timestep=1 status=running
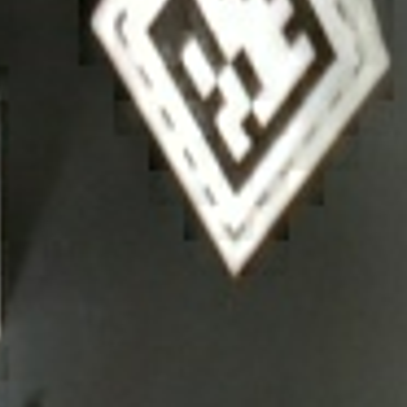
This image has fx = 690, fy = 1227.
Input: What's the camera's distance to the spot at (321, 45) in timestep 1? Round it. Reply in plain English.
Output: That's 10 centimeters.
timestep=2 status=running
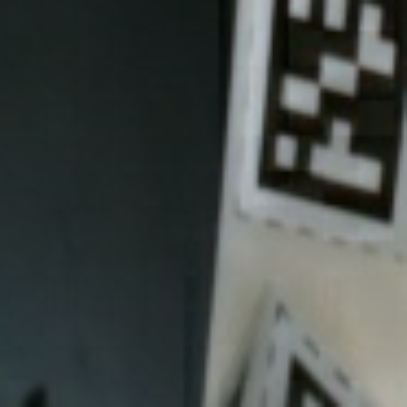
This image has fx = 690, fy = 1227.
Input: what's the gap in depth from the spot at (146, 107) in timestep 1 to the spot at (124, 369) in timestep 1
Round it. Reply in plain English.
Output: Close to 5 centimeters.
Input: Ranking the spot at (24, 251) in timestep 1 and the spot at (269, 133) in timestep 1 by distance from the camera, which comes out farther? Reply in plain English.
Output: The spot at (24, 251) in timestep 1, I'd say.
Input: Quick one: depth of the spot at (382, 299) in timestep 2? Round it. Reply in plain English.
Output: 11 centimeters or so.
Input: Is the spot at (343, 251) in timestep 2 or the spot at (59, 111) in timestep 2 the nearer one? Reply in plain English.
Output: That's the spot at (343, 251) in timestep 2.
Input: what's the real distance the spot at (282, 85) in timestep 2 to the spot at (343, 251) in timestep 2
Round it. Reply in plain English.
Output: 2 centimeters or so.
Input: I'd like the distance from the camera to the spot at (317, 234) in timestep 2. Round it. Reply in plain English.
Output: 10 centimeters from the camera.
